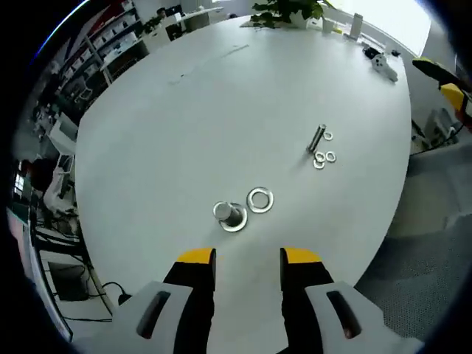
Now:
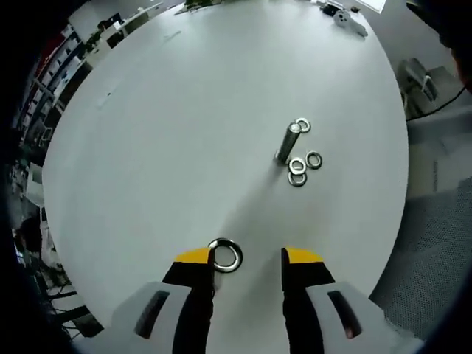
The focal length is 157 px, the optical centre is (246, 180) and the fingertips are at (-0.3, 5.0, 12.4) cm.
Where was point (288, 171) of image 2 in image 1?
[314, 158]
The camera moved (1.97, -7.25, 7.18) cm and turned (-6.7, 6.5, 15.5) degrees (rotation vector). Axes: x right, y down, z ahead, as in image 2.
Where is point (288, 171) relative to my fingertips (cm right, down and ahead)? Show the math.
Match in image 1: (314, 158)
Lens distortion: too large to triangulate
Estimated depth ≈ 15.5 cm
Right of the camera ≈ 4.3 cm
Down from the camera ≈ -0.9 cm
From the fingertips = (right, down, depth) - fingertips = (4.3, -0.9, 15.5) - (-0.3, 5.0, 12.4) = (4.6, -5.9, 3.1) cm
Would closing now pinch that exact spot? no
